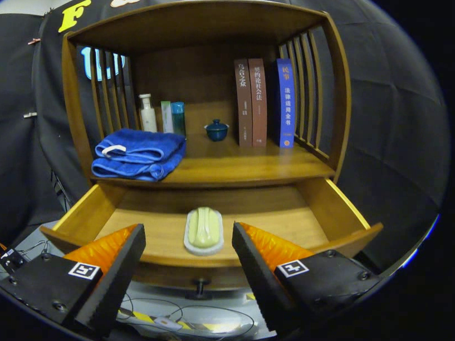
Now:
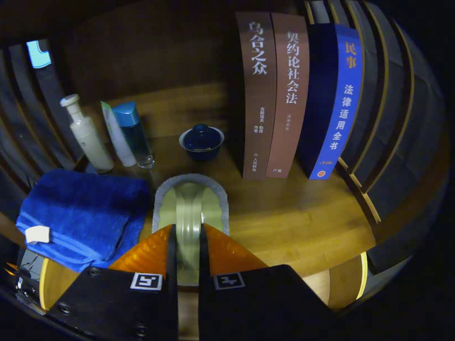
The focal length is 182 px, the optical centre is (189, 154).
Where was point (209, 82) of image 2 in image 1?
[222, 100]
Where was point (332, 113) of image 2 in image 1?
[281, 103]
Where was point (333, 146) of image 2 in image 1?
[287, 122]
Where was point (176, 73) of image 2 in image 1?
[204, 93]
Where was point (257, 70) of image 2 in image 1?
[242, 84]
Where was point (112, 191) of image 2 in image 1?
[168, 136]
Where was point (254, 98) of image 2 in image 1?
[241, 98]
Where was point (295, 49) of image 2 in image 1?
[258, 75]
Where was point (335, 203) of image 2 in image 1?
[299, 155]
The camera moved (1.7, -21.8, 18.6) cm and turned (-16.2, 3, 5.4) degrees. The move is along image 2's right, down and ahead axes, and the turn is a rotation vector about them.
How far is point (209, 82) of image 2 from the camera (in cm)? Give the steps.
Match in image 1: (222, 100)
Lens distortion: too large to triangulate
Depth by eye ≈ 32.7 cm
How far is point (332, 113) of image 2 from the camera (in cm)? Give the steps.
Match in image 1: (281, 103)
Lens distortion: too large to triangulate
Depth by eye ≈ 16.5 cm
